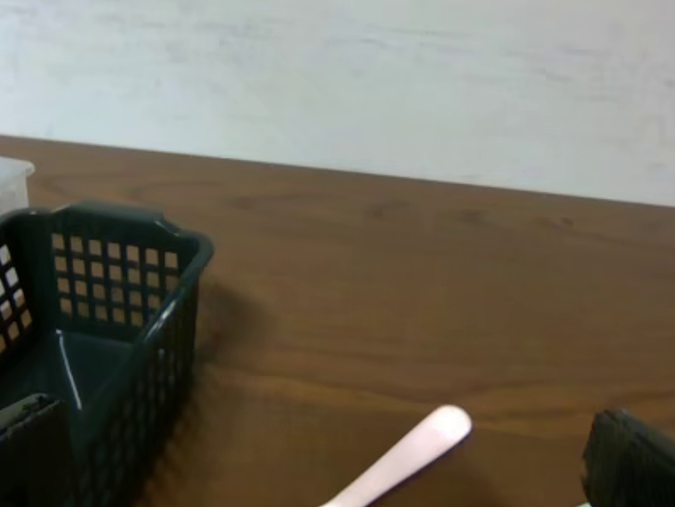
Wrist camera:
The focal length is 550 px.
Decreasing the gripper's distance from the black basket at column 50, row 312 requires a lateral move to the left.
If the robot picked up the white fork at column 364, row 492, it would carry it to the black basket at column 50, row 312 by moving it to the left in the frame.
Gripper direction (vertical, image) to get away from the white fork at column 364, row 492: up.
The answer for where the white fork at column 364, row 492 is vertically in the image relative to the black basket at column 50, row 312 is down.
